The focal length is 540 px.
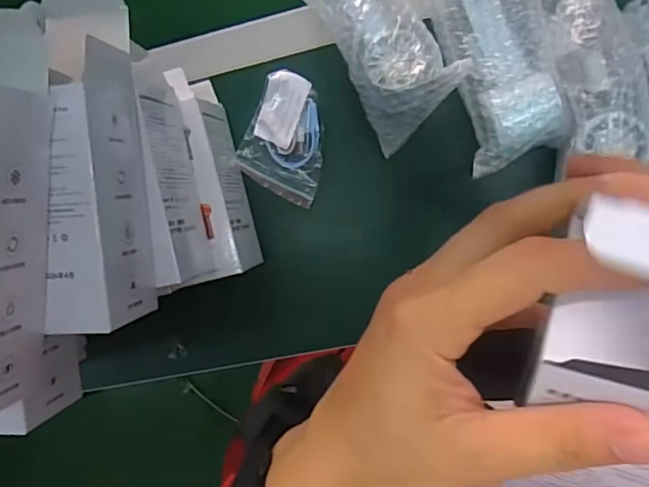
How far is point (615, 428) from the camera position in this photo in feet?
0.51

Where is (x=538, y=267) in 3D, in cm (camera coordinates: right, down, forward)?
(7.0, 0.8, 17.6)

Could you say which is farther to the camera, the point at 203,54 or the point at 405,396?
the point at 203,54

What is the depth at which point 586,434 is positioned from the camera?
15.9 cm

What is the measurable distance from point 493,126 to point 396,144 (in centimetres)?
9.4

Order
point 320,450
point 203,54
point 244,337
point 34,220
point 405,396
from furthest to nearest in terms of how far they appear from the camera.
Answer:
point 244,337, point 203,54, point 34,220, point 320,450, point 405,396

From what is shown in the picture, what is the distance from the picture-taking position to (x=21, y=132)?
1.038 ft

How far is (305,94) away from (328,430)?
0.37 m

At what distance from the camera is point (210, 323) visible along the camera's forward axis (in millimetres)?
572

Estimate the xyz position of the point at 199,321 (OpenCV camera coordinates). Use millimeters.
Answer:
(-134, 83, 575)

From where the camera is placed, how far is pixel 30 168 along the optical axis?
326 mm

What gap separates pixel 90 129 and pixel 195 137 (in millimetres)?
140

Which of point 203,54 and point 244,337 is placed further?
point 244,337

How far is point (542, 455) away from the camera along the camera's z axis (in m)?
0.17

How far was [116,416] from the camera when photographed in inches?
43.30

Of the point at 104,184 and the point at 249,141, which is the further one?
the point at 249,141

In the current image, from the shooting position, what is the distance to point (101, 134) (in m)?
0.35

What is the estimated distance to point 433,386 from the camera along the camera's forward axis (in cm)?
18.3

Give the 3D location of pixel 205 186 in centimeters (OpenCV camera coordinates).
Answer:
(-10.7, -5.1, 48.3)

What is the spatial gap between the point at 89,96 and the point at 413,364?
275 mm

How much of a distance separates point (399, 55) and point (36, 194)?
29.5cm

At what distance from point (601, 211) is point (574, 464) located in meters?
0.08

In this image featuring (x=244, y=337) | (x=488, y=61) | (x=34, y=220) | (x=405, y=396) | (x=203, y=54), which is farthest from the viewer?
(x=244, y=337)
